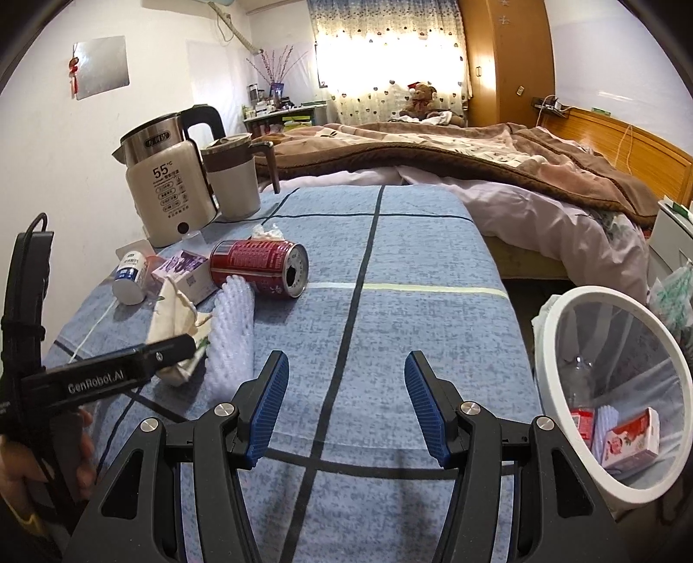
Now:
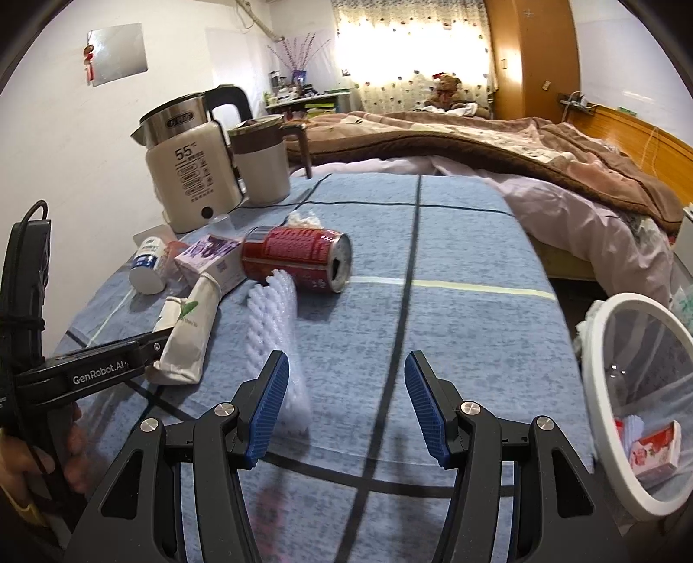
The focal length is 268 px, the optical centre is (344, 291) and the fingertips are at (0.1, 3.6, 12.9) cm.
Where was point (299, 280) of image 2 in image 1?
[259, 287]
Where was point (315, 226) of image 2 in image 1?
[276, 238]
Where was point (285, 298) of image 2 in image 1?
[245, 302]
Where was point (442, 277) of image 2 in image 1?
[391, 280]
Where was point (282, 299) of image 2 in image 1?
[242, 304]
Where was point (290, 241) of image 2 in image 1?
[251, 252]
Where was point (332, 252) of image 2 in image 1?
[287, 261]
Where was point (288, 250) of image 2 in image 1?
[249, 261]
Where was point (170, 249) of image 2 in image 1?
[149, 263]
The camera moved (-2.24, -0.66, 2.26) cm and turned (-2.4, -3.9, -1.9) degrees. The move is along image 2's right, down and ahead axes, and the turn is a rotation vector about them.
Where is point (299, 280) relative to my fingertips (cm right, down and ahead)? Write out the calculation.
Same point in image 1: (259, 287)
Lens distortion: too large to triangulate
Depth ≈ 20.1 cm
Right of the camera = (x − centre x) × depth / focal length = (299 − 344) × 20.1 / 268 = -3.4 cm
Down from the camera = (y − centre y) × depth / focal length = (280 − 291) × 20.1 / 268 = -0.8 cm
From the fingertips = (right, down, depth) − fingertips = (-3.4, -0.8, 20.1) − (0.1, 3.6, 12.9) = (-3.5, -4.4, 7.2) cm
Between the fingers? no
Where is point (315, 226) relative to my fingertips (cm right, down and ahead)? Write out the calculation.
Same point in image 1: (276, 238)
Lens distortion: too large to triangulate
Depth ≈ 24.8 cm
Right of the camera ≈ -2.8 cm
Down from the camera ≈ -6.2 cm
From the fingertips = (right, down, depth) − fingertips = (-2.8, -6.2, 24.8) − (0.1, 3.6, 12.9) = (-2.9, -9.8, 11.9) cm
Between the fingers? no
